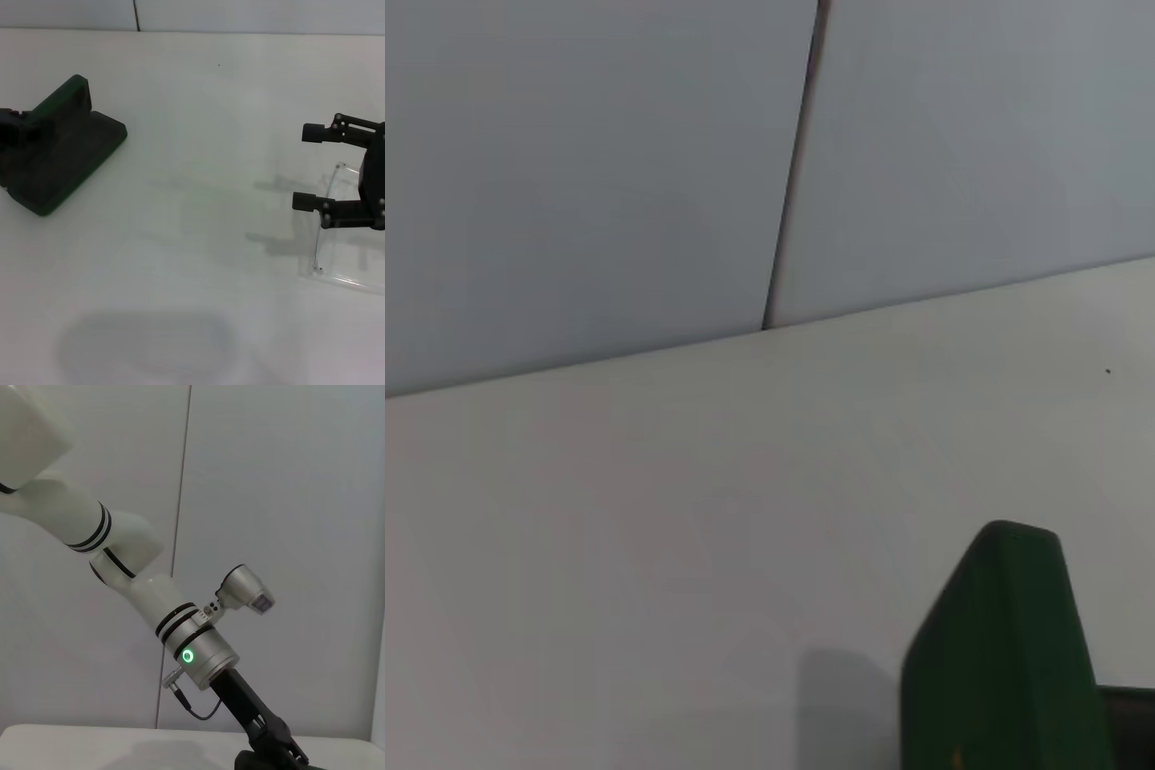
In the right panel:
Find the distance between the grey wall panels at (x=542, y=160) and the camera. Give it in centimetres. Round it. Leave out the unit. 31
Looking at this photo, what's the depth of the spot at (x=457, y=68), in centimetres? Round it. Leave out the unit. 28
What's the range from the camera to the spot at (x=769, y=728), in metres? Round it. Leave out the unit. 0.26
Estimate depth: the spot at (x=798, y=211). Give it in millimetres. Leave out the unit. 376
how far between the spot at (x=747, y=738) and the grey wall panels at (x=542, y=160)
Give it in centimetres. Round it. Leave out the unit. 18
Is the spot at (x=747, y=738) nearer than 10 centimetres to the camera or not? No
